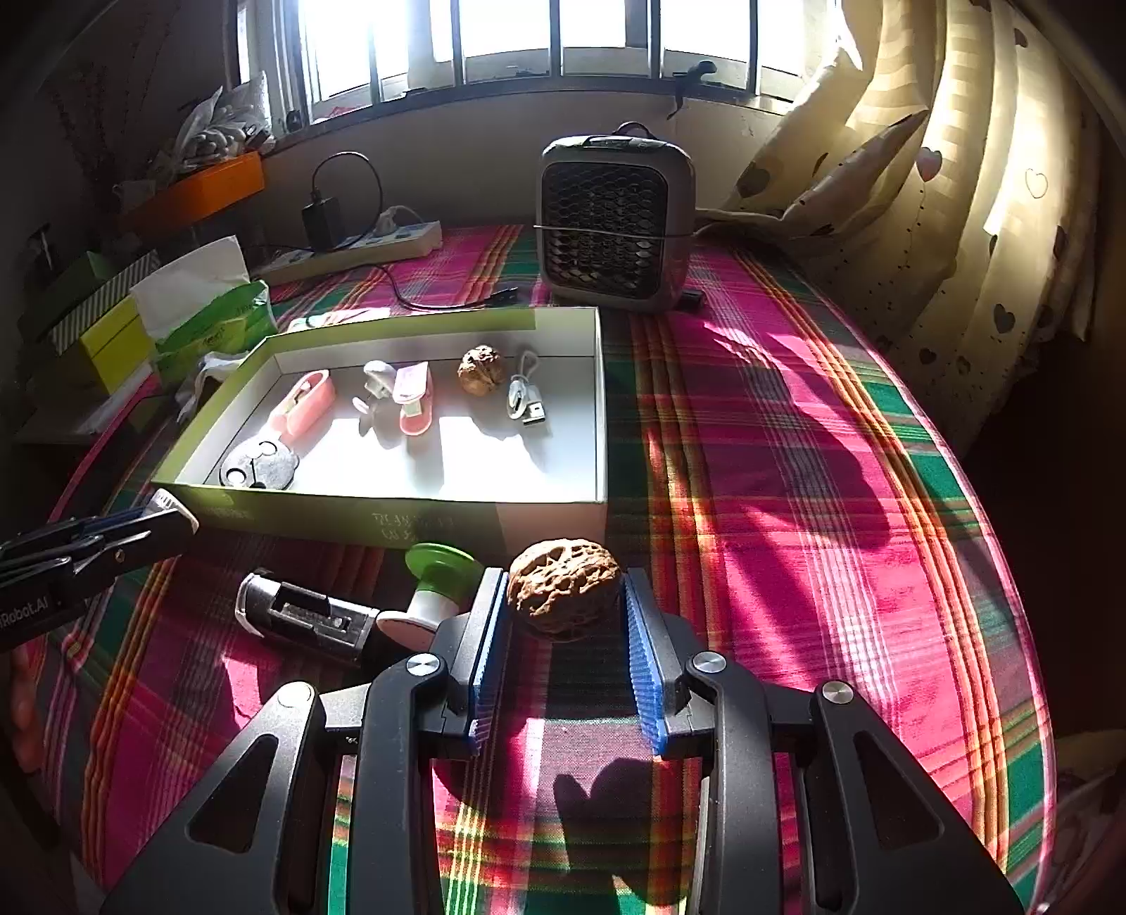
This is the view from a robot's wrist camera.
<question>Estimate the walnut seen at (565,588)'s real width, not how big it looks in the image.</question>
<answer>2.9cm</answer>
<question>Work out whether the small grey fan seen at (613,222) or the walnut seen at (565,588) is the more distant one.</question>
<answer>the small grey fan</answer>
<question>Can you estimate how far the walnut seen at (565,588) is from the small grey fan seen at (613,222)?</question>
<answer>25.4cm</answer>
